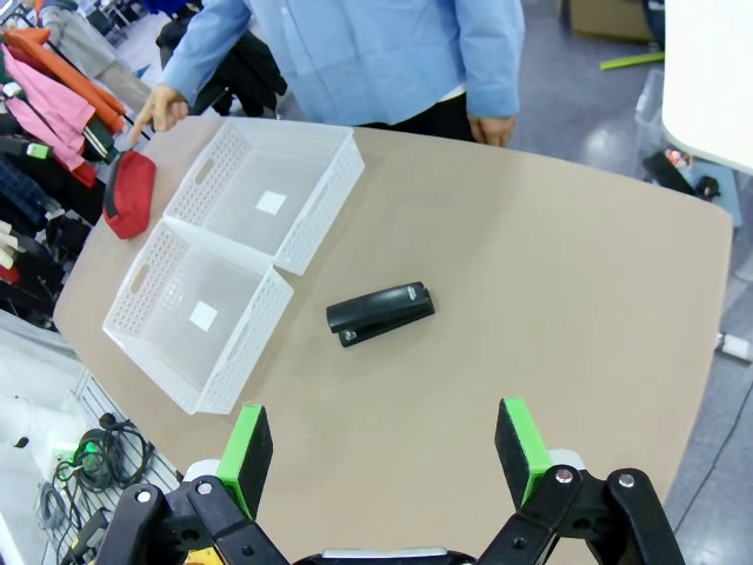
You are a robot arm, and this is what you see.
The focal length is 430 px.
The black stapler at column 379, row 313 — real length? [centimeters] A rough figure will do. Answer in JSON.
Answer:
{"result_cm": 12}
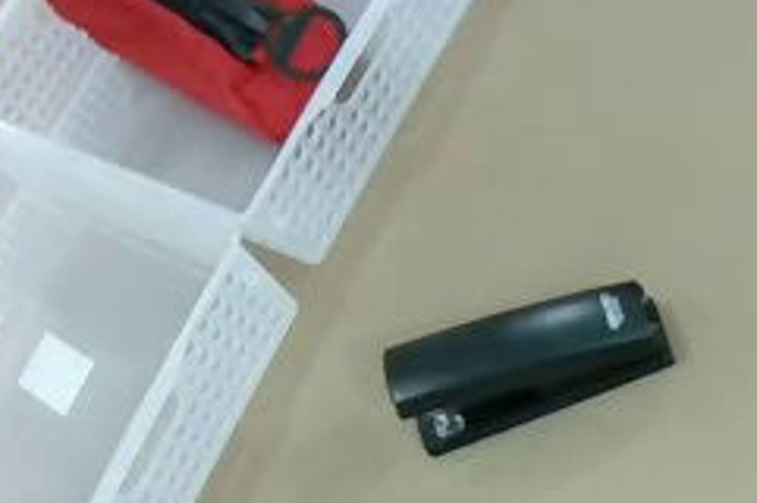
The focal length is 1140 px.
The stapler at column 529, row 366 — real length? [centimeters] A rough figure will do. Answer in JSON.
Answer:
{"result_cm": 11}
